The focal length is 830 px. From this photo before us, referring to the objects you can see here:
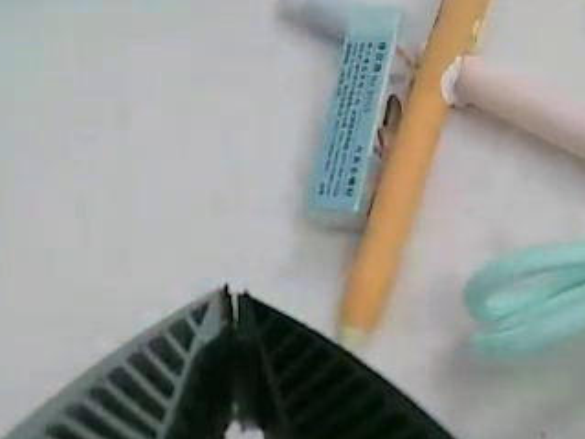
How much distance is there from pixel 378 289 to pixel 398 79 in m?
0.061

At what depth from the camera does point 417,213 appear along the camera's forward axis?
204 mm

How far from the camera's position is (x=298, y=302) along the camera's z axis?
0.670ft

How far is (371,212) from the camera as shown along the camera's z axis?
194mm

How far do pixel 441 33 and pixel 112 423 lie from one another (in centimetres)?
14.6

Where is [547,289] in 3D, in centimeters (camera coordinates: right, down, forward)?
(4.9, 1.3, 16.2)

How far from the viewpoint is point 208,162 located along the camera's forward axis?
239 mm

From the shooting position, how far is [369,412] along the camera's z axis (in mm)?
104

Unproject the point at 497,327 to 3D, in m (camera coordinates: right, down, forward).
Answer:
(0.040, 0.021, 0.166)

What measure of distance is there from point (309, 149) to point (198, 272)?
45 mm

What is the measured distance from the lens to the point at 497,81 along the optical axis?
0.205m

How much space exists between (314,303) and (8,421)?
0.288 ft

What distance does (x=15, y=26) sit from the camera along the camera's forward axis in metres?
0.310

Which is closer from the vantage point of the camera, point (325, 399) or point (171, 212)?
point (325, 399)

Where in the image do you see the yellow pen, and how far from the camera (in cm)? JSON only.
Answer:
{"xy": [426, 116], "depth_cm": 20.3}

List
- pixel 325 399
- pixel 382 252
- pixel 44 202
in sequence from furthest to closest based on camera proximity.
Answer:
1. pixel 44 202
2. pixel 382 252
3. pixel 325 399

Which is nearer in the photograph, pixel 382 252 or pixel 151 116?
pixel 382 252

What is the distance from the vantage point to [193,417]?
10.5cm
